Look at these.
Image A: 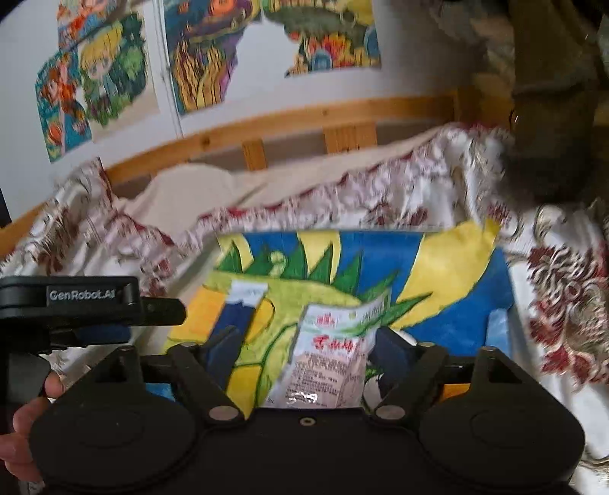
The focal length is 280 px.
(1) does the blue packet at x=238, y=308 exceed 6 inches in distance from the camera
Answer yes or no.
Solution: Yes.
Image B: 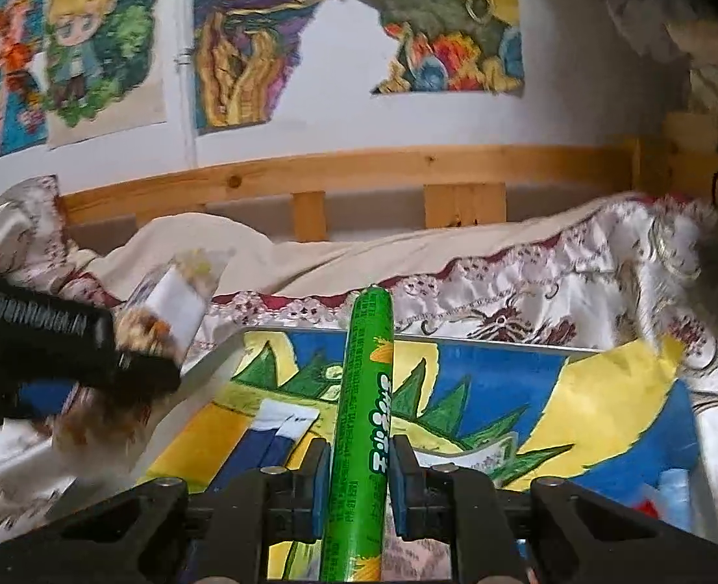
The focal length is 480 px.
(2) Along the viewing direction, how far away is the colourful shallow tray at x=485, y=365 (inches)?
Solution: 14.1
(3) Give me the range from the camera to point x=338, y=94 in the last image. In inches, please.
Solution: 28.2
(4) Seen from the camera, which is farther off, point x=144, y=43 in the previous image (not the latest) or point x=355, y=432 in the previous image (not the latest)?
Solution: point x=144, y=43 in the previous image (not the latest)
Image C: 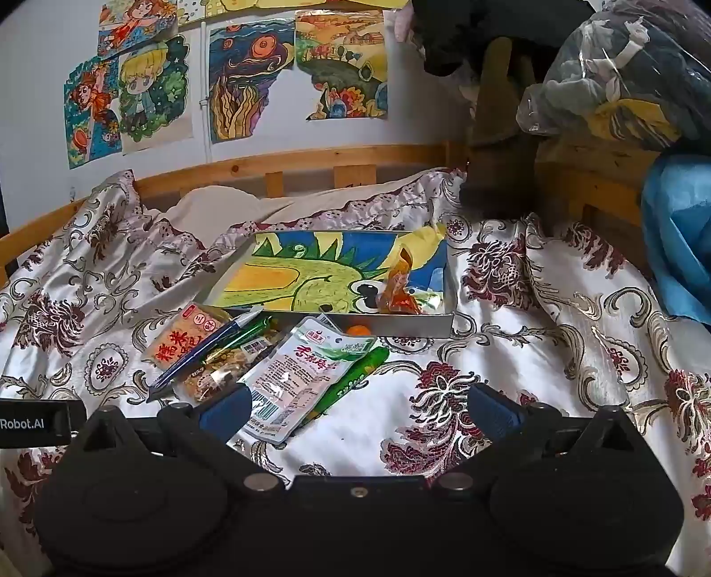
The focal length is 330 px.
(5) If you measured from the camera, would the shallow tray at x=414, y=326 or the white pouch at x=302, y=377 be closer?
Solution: white pouch
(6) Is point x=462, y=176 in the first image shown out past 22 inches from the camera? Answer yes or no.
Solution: No.
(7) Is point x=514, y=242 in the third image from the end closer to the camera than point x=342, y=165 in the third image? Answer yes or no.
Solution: Yes.
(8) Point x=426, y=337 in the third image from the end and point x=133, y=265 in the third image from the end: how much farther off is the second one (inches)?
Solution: 8.3
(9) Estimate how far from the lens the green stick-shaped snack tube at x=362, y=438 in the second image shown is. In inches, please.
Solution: 5.3
